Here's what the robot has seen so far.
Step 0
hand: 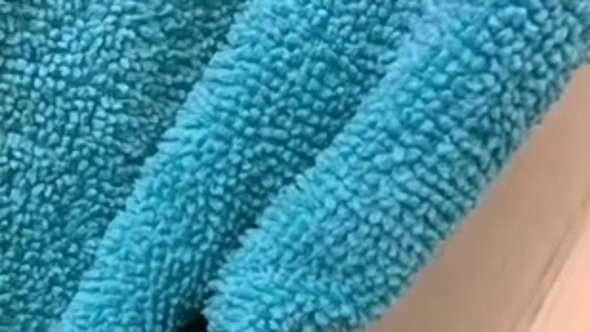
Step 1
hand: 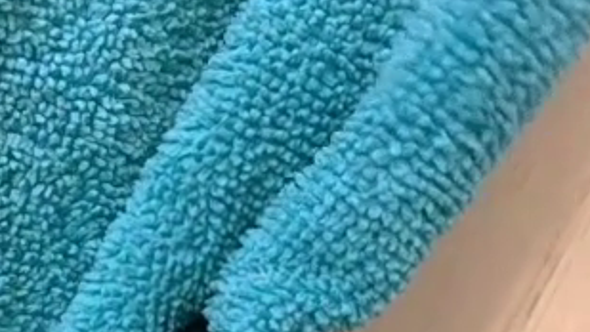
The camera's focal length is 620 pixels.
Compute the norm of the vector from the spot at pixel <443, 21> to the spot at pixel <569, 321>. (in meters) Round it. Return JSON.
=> {"result_m": 0.07}
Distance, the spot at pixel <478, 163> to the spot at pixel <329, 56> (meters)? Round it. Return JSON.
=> {"result_m": 0.03}
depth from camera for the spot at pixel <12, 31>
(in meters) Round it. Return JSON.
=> {"result_m": 0.09}
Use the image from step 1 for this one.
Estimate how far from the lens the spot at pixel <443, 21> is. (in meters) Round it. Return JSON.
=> {"result_m": 0.10}
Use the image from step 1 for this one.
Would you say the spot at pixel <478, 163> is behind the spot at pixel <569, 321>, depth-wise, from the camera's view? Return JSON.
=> {"result": false}
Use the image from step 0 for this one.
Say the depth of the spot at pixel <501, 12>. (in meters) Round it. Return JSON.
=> {"result_m": 0.10}
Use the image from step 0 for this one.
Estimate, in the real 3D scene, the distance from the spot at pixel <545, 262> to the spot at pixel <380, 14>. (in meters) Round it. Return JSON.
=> {"result_m": 0.06}
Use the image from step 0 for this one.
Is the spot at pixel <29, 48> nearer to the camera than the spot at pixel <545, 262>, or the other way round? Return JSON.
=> {"result": "spot at pixel <29, 48>"}
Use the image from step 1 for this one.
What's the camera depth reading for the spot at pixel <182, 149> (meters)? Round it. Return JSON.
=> {"result_m": 0.10}
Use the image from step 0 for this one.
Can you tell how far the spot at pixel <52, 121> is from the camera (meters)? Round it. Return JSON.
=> {"result_m": 0.10}
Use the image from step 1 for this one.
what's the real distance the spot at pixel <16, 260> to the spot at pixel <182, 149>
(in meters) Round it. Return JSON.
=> {"result_m": 0.03}
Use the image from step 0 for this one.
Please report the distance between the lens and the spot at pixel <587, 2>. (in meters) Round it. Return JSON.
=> {"result_m": 0.10}
